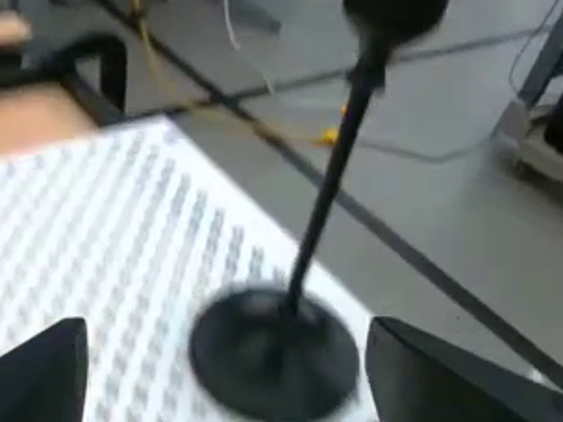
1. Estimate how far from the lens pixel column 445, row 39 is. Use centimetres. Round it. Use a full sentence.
From where the picture was taken, pixel column 445, row 39 is about 329 centimetres away.
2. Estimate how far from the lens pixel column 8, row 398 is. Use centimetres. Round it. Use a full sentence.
From where the picture was taken, pixel column 8, row 398 is about 7 centimetres away.
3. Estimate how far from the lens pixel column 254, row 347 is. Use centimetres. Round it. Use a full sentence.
From where the picture was taken, pixel column 254, row 347 is about 23 centimetres away.
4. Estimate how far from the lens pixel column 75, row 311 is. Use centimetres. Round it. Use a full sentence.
From where the picture was taken, pixel column 75, row 311 is about 24 centimetres away.
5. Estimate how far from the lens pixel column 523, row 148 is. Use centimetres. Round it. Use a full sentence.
From where the picture was taken, pixel column 523, row 148 is about 232 centimetres away.
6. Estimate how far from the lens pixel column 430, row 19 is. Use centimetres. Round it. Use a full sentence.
From where the picture was taken, pixel column 430, row 19 is about 15 centimetres away.
